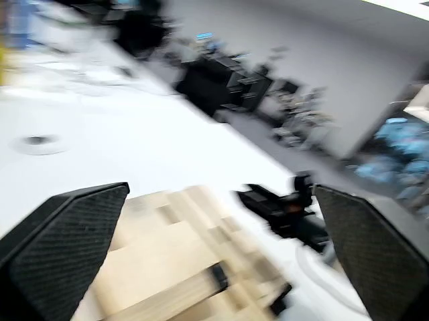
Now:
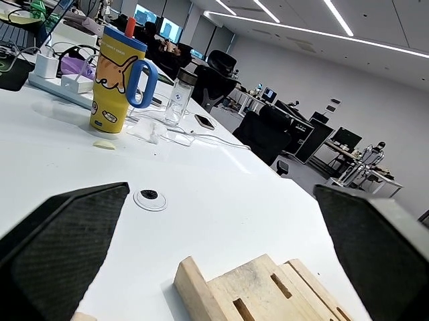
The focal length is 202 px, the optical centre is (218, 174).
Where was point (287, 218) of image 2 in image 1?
[209, 154]
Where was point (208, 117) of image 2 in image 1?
[130, 68]
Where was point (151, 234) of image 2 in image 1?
[42, 172]
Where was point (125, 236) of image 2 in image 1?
[8, 175]
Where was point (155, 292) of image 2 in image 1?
hidden
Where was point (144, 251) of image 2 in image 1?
[32, 186]
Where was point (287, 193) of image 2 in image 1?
[214, 135]
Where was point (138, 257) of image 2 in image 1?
[24, 191]
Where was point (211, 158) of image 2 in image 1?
[129, 106]
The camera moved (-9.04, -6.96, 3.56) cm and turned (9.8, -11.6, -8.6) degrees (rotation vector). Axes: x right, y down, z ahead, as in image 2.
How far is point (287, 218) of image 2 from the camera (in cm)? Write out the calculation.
Match in image 1: (209, 154)
Lens distortion: small
Without the rotation = (209, 154) rotated by (-9.8, 11.6, 8.6) degrees = (251, 191)
Disparity in x = 251 − 287 = -36 px
Pixels from centre = 251 − 218 = 33 px
Depth = (focal length × move right − pixels from centre × move ahead) ÷ disparity = (202 × (-9.04) − 33 × 3.56) ÷ (-36) = (-1826.08 − 117.48) ÷ (-36) = -1943.56 ÷ (-36) = 54.0 cm
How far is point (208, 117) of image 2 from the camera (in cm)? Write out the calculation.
Match in image 1: (130, 68)
Lens distortion: small
Without the rotation = (130, 68) rotated by (-9.8, 11.6, 8.6) degrees = (192, 106)
Disparity in x = 192 − 208 = -16 px
Pixels from centre = 192 − 218 = -26 px
Depth = (focal length × move right − pixels from centre × move ahead) ÷ disparity = (202 × (-9.04) − (-26) × 3.56) ÷ (-16) = (-1826.08 − (-92.56)) ÷ (-16) = -1733.52 ÷ (-16) = 108.3 cm
